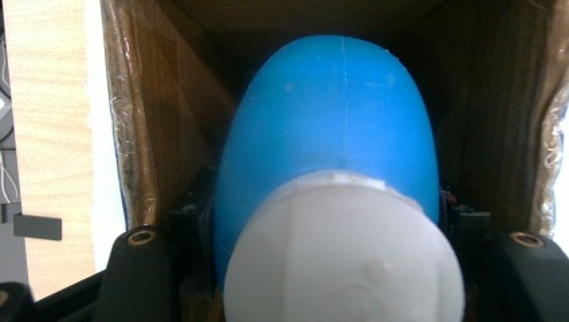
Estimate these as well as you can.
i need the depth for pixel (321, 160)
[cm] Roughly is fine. 7 centimeters
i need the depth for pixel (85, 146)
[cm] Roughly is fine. 25 centimeters
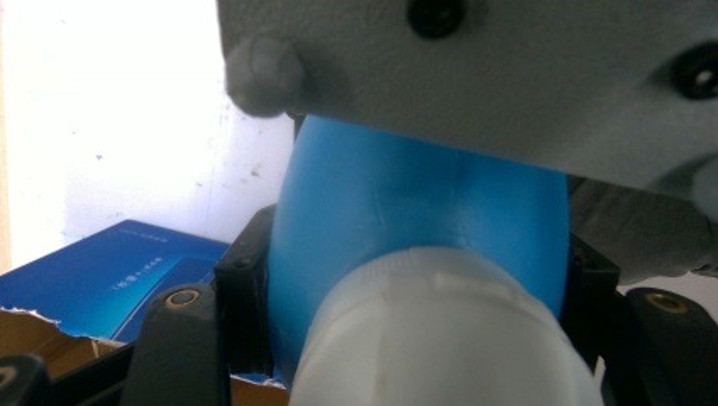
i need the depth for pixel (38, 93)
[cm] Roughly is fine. 35 centimeters
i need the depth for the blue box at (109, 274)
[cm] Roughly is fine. 28 centimeters
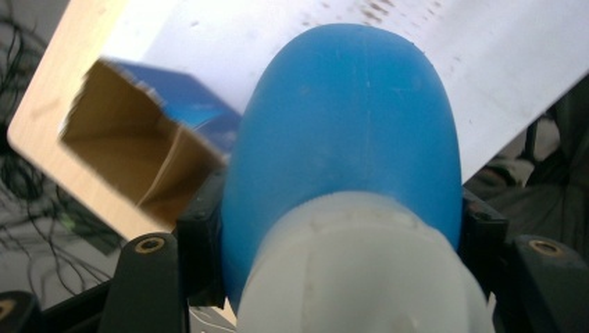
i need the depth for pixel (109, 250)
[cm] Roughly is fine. 119 centimeters
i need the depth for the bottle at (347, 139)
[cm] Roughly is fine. 7 centimeters
